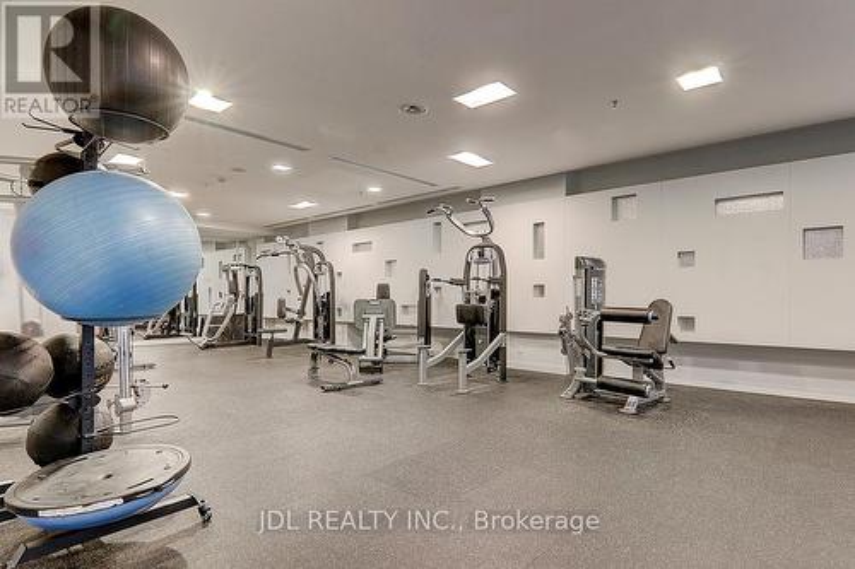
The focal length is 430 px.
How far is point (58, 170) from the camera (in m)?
2.055
